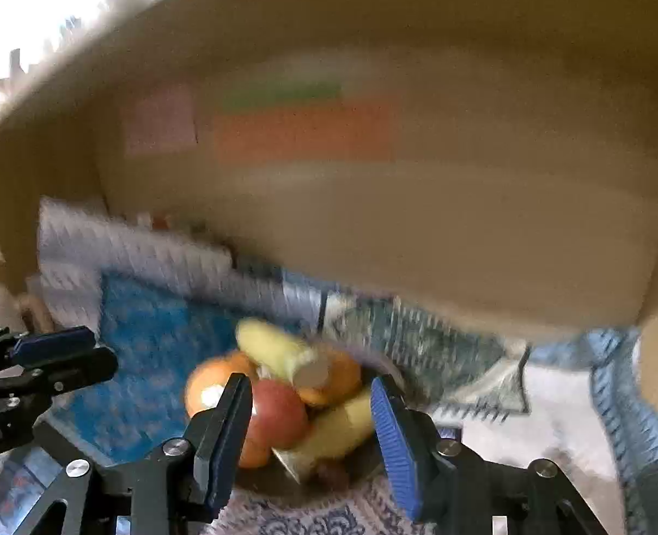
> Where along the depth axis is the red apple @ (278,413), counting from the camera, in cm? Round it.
20 cm.
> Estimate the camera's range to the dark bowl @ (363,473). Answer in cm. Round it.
21 cm.
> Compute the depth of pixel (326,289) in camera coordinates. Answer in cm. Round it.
38 cm.
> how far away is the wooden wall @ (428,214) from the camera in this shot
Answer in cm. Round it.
33 cm.
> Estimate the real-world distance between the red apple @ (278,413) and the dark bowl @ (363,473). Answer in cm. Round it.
8 cm.
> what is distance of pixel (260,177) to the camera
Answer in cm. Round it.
37 cm.
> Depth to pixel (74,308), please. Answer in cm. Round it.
33 cm.
